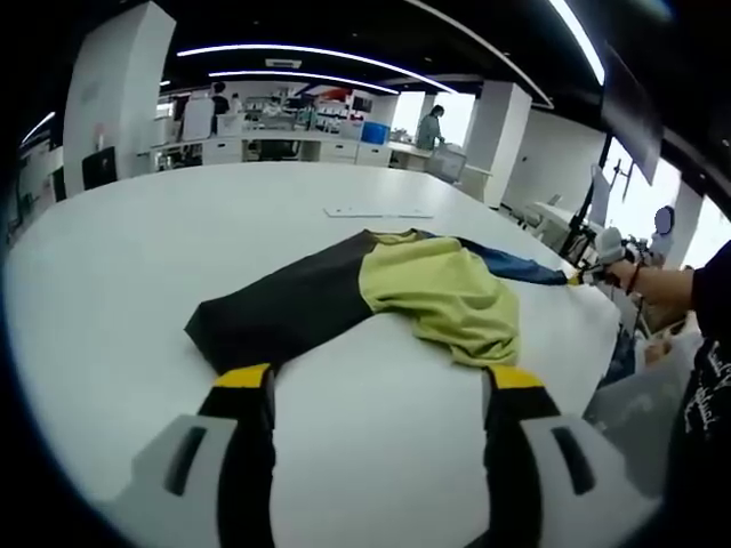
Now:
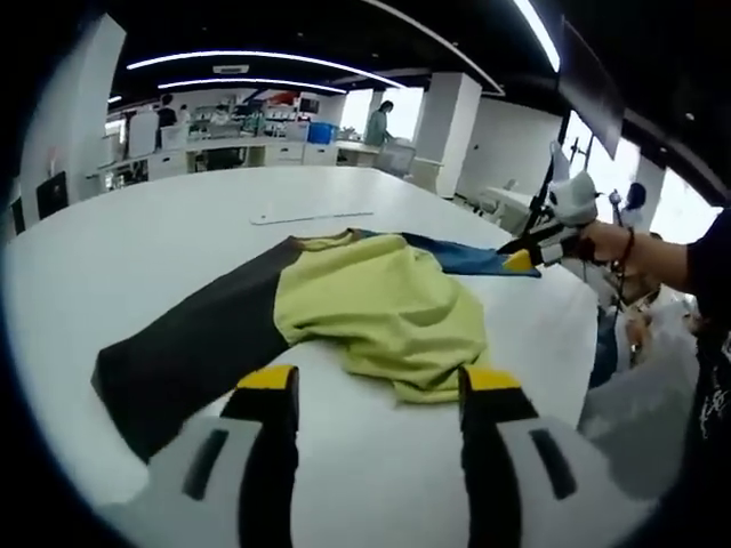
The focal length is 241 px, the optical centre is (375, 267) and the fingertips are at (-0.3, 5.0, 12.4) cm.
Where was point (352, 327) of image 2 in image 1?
[426, 302]
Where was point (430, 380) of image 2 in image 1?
[477, 349]
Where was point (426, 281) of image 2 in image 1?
[478, 277]
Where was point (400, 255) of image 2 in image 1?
[456, 255]
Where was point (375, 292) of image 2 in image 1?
[437, 282]
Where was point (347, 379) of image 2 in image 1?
[416, 342]
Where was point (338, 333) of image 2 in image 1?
[414, 306]
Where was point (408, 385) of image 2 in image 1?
[462, 350]
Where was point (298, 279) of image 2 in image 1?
[377, 264]
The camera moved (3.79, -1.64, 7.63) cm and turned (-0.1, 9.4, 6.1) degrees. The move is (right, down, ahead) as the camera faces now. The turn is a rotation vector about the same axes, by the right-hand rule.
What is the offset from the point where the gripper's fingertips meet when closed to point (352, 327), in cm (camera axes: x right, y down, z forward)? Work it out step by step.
Same point in image 1: (426, 302)
Lens distortion: too large to triangulate
Depth by eye ≈ 21.7 cm
Right of the camera = (x - centre x) * depth / focal length = (352 - 375) * 21.7 / 241 = -2.1 cm
Down from the camera = (y - centre y) * depth / focal length = (327 - 267) * 21.7 / 241 = 5.4 cm
Offset = (right, down, depth) - fingertips = (-2.1, 5.4, 21.7) - (-0.3, 5.0, 12.4) = (-1.8, 0.4, 9.3) cm
Between the fingers? no
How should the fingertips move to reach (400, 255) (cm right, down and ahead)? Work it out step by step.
Same point in image 1: (456, 255)
Lens distortion: too large to triangulate
Depth by eye ≈ 33.5 cm
Right of the camera ≈ 3.4 cm
Down from the camera ≈ -1.8 cm
Offset = (right, down, depth) - fingertips = (3.4, -1.8, 33.5) - (-0.3, 5.0, 12.4) = (3.7, -6.8, 21.1) cm
Between the fingers? no
